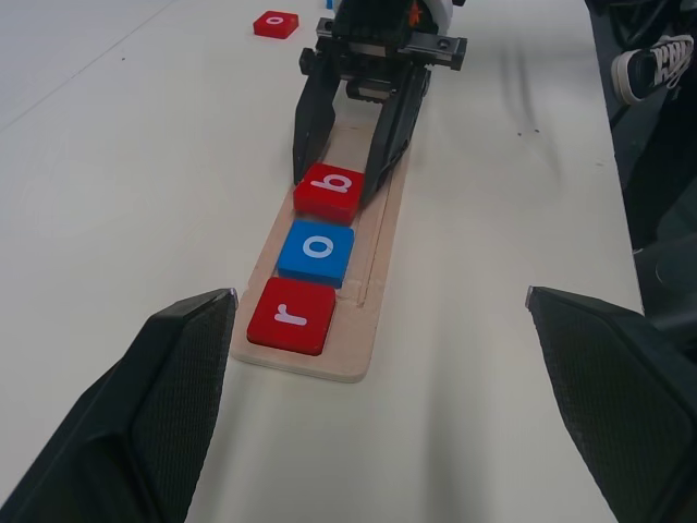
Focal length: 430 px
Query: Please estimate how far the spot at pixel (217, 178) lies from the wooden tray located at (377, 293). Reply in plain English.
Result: The straight-line distance between the spot at pixel (217, 178) and the wooden tray located at (377, 293) is 12.1 centimetres.
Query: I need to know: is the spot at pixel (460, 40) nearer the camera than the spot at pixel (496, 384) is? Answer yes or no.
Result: no
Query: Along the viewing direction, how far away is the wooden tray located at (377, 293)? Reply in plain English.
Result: The wooden tray located at (377, 293) sits 18.9 centimetres from the camera.
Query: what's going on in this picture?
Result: a robot gripper is at a red letter tile on a wooden tray that also holds a blue tile and another red one, all on a white table.
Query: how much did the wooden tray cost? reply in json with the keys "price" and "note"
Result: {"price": null, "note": "can't tell the price from a photo"}
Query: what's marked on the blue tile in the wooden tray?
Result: a white letter o
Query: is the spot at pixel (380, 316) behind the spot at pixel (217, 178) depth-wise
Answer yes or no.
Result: no
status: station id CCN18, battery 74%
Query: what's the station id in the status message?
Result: it's CCN18
